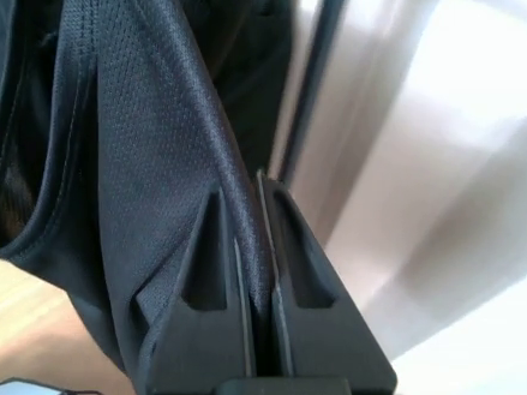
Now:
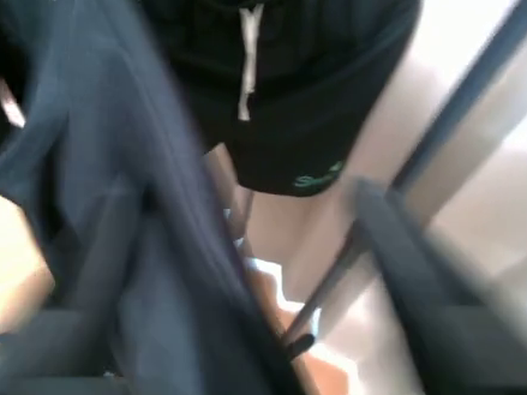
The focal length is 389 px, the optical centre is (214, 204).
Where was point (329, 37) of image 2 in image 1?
[226, 60]
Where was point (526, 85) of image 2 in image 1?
[389, 86]
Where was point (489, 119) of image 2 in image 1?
[370, 117]
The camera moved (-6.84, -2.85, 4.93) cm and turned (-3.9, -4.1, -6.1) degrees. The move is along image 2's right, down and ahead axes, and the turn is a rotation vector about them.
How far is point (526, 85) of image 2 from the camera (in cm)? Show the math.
Match in image 1: (389, 86)
Lens distortion: too large to triangulate
Depth by eye ≈ 43.2 cm
